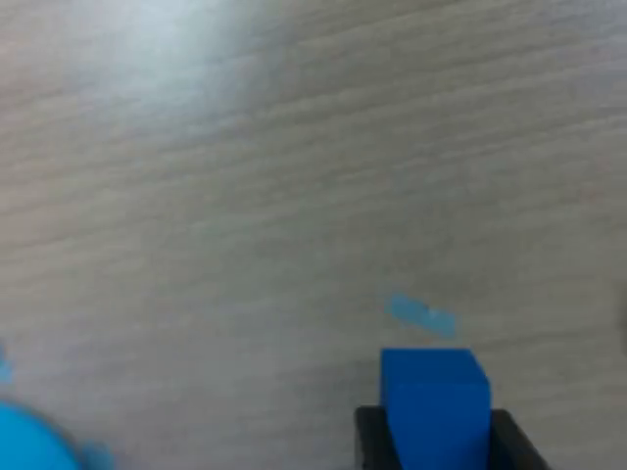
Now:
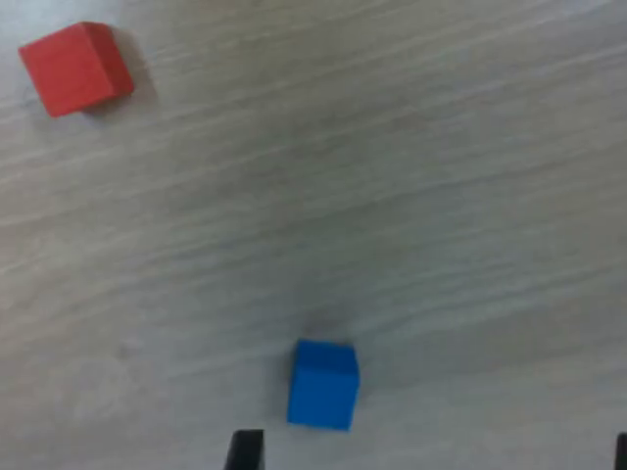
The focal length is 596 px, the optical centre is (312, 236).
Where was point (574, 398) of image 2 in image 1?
out of view
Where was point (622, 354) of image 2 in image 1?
out of view
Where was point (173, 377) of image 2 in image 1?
out of view
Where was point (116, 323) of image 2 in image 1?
out of view
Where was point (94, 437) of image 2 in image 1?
out of view
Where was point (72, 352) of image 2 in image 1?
out of view
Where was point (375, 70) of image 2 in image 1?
out of view
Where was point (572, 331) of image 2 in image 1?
out of view
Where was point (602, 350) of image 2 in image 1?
out of view
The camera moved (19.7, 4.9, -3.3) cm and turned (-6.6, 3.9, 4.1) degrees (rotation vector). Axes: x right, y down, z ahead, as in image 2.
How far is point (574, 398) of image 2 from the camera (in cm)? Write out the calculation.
In image 1: out of view, so can't triangulate
Estimated depth ~ 27.0 cm
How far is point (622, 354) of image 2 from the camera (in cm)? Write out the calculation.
In image 1: out of view, so can't triangulate
Estimated depth ~ 26.5 cm
